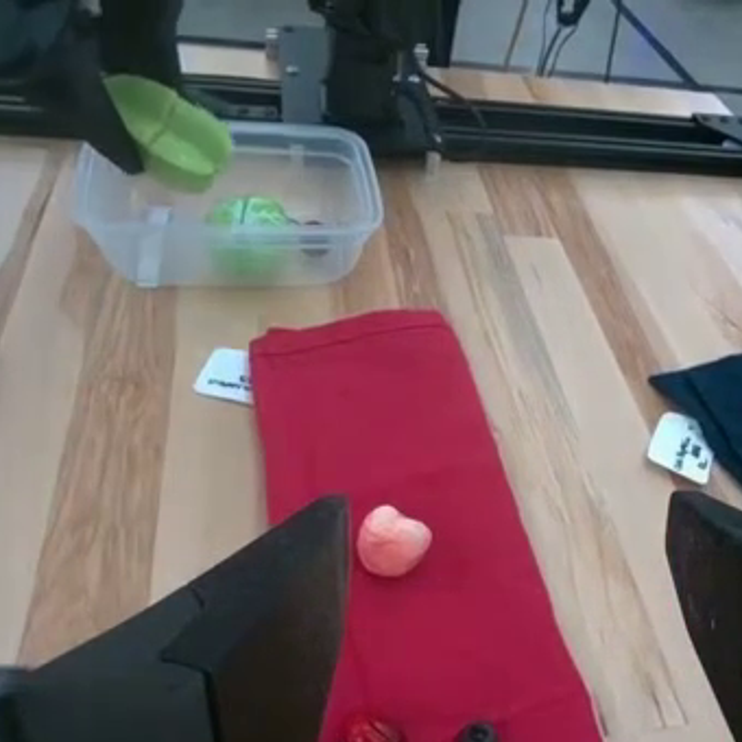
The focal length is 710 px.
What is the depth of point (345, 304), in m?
0.442
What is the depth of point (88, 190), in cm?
39.3
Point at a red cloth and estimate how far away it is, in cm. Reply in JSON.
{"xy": [369, 413], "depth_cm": 37.0}
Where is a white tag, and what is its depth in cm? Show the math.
Pixel: (681, 450)
Edges: (656, 432), (713, 460)
Size in the image = √((713 - 656)² + (460 - 432)²) = 64 px
Physical size ≈ 3.5 cm
Distance = focal length × physical size / size in the image = 710 × 3.5 / 64 = 38.8 cm
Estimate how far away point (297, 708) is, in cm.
8.2
